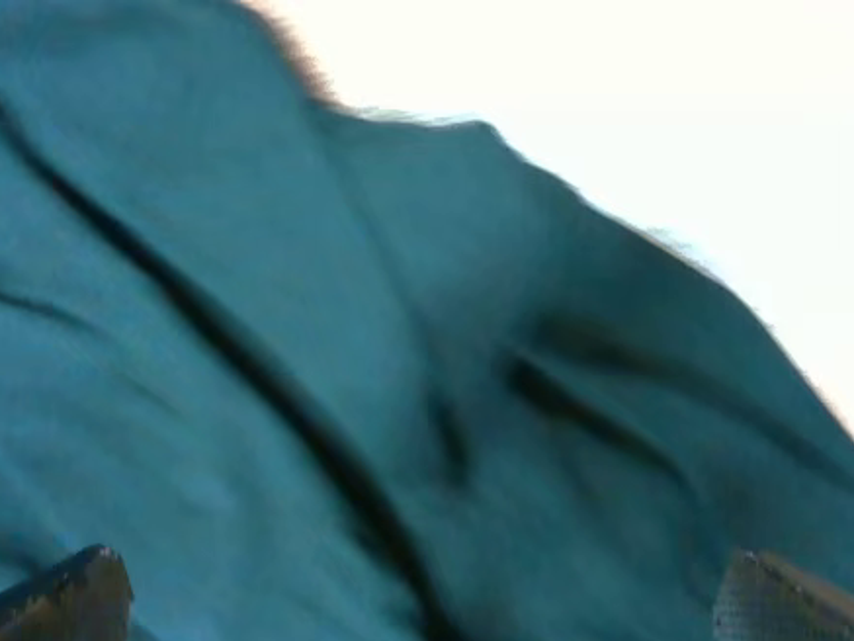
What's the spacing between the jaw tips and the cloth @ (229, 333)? Around 6.1 inches
